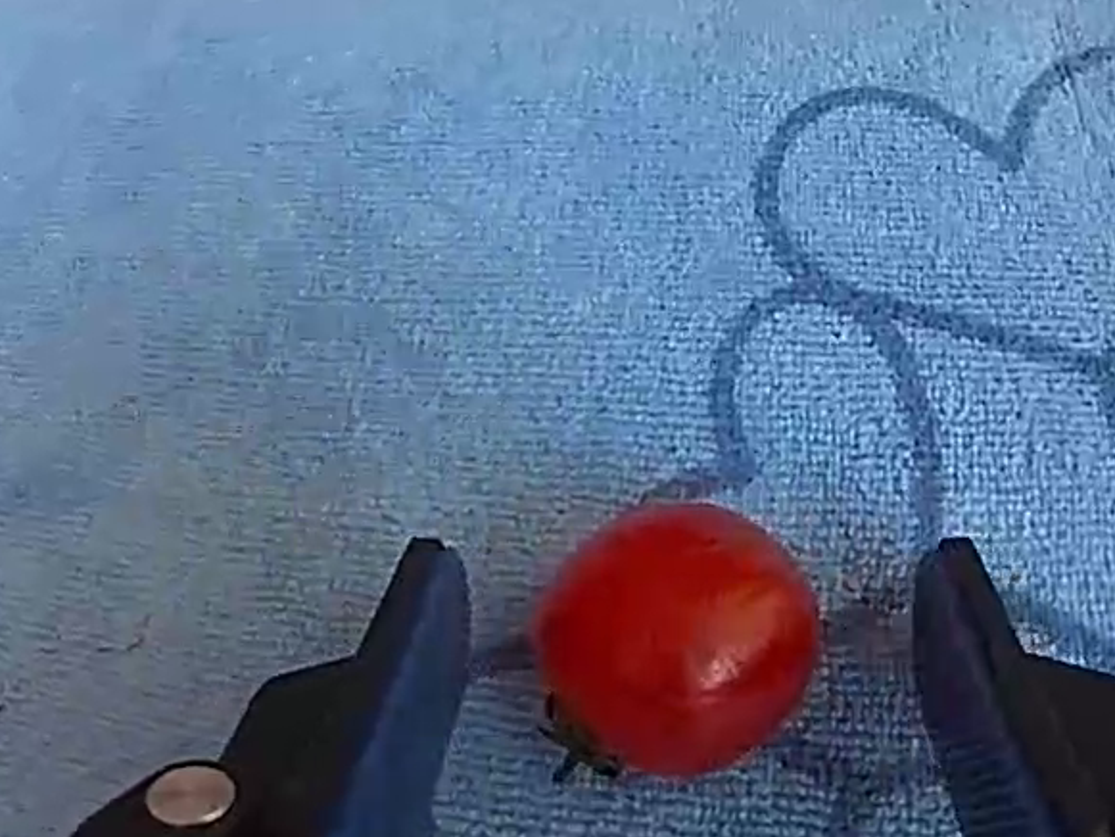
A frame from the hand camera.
Prompt: How about the red tomato at pixel 676,642, does it exceed 13 millimeters across?
Response: yes

Prompt: I want to know how far the blue towel-type cloth at pixel 484,77 is from the red tomato at pixel 676,642. I need it in mm. No need to be exact.
Response: approximately 116 millimeters

Prompt: which of the blue towel-type cloth and the red tomato at pixel 676,642 does the camera see from farther away
Response: the blue towel-type cloth

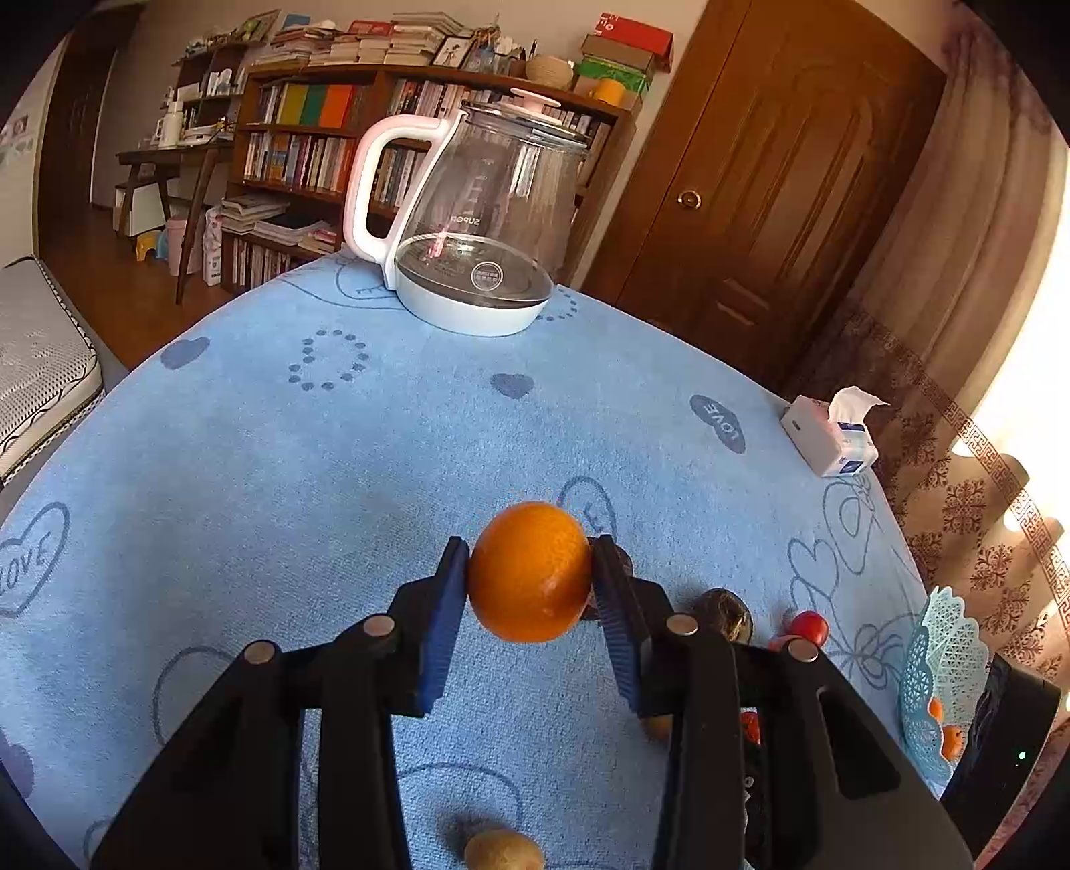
Prompt: How about the dimpled orange mandarin, does it exceed 70 millimeters across?
Response: no

Prompt: I want to know how far the white tissue pack at pixel 830,433 is from the red cherry tomato at pixel 808,624. I need it in mm. No need to be exact.
Response: approximately 256 millimeters

Prompt: which of the red cherry tomato at pixel 808,624 and the dimpled orange mandarin does the camera see from farther away
Response: the red cherry tomato

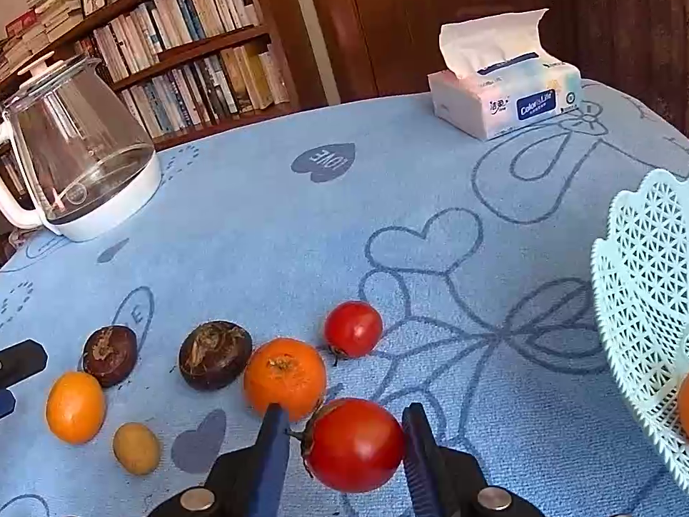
Prompt: I want to know how far the red tomato at pixel 352,443 is from the tissue pack at pixel 498,82. I need it in mm. No need to be exact.
Response: approximately 344 millimeters

Prompt: which of the red tomato at pixel 352,443 and the tissue pack does the camera see from farther away
Response: the tissue pack

